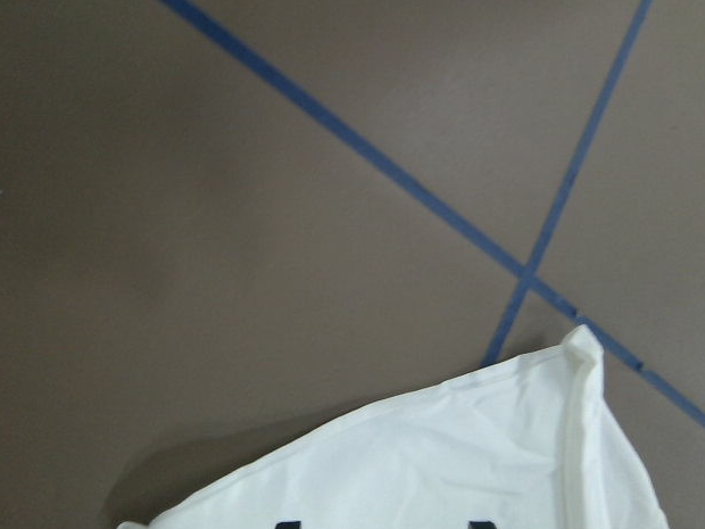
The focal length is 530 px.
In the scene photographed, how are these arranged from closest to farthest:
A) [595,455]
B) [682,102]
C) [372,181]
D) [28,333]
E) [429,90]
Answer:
[28,333] → [372,181] → [429,90] → [595,455] → [682,102]

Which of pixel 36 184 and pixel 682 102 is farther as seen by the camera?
pixel 682 102

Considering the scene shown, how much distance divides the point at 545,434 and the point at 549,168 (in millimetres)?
180

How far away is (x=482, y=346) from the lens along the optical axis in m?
0.34

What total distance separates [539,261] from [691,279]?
164 millimetres

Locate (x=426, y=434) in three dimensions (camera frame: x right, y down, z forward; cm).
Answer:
(4.4, 9.9, 31.1)

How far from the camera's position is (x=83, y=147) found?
0.24 m

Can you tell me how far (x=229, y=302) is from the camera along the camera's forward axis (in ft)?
0.88

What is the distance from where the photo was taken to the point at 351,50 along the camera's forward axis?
30.5 cm

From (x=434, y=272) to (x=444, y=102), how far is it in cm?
10.7

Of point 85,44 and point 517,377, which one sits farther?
point 517,377

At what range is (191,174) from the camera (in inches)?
10.34

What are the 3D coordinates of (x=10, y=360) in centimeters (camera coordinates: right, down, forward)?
(-14.8, 4.2, 22.8)

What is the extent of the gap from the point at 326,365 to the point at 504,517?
15.8 centimetres

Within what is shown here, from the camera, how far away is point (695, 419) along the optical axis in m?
0.43

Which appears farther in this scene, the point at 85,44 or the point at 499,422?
the point at 499,422

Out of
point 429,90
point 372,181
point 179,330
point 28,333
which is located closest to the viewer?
point 28,333

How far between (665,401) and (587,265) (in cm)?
13.1

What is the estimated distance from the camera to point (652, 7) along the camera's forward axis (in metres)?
0.43

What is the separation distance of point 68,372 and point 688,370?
1.436 ft

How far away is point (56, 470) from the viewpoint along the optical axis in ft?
0.77

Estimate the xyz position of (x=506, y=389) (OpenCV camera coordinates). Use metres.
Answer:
(0.098, 0.080, 0.339)

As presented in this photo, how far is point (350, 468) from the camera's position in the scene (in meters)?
0.29
